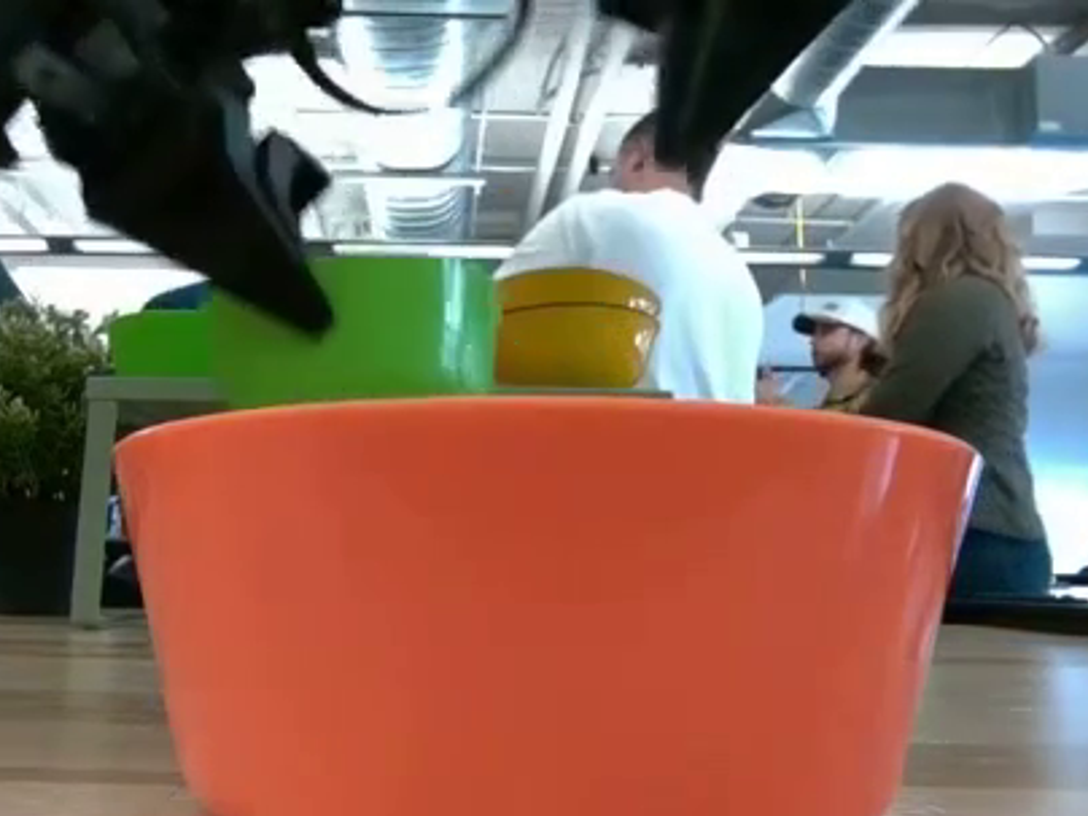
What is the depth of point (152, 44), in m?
0.263
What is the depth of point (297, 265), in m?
0.284
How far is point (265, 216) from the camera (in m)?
0.281
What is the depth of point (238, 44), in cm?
30.9
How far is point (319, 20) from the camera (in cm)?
31.0
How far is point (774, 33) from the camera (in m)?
0.306
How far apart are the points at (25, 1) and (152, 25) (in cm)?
6.9
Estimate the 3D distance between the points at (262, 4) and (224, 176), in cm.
6.5
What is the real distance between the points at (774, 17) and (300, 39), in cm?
17.0
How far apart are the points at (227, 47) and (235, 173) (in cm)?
6.5
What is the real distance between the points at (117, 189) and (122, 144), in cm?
1.4
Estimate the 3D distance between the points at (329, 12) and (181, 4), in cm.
5.6
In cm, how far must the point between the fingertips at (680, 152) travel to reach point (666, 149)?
1.1
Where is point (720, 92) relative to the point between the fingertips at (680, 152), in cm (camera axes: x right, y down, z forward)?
0.8, -1.3, -2.2
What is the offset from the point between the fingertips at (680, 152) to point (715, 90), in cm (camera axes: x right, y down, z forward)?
0.6, -1.3, -2.2
